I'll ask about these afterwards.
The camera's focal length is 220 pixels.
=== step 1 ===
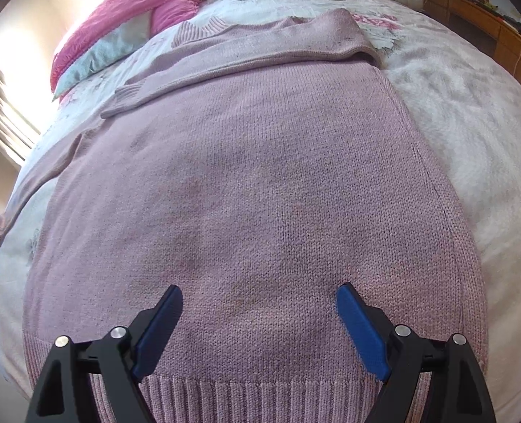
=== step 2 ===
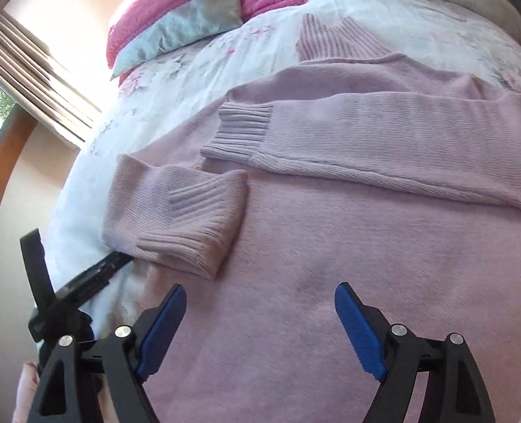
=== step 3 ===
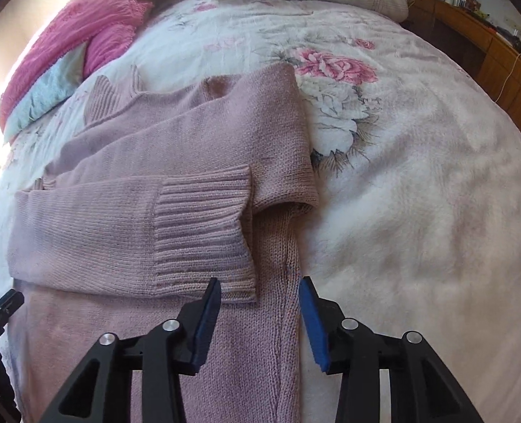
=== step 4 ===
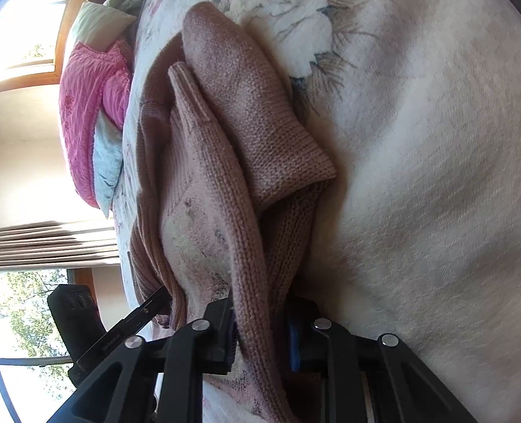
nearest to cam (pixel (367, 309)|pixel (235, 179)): Pixel (367, 309)
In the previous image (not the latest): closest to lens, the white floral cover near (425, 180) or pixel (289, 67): The white floral cover near (425, 180)
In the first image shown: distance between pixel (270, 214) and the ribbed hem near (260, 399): 10.9cm
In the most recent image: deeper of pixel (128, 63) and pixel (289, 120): Pixel (128, 63)
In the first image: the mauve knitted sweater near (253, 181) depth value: 14.8cm
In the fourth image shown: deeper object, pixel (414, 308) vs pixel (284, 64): Pixel (284, 64)
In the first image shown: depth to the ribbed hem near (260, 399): 8.9cm
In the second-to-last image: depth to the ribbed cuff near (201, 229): 14.3cm
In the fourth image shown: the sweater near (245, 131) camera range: 9.7cm
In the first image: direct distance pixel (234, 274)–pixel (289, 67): 21.6cm
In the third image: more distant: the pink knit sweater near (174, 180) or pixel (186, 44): Pixel (186, 44)
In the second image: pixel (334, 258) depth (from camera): 15.9cm
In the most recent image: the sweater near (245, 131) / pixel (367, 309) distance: 9.1cm
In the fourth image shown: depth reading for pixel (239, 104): 9.9cm
